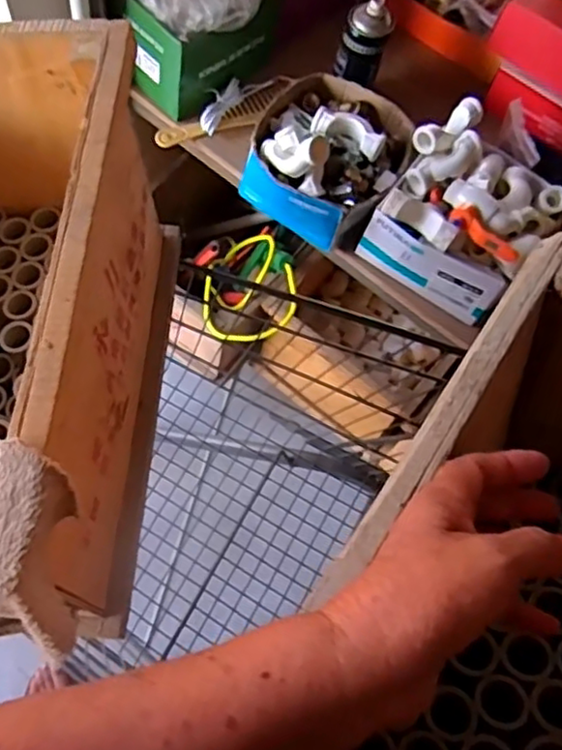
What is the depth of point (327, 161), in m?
0.854
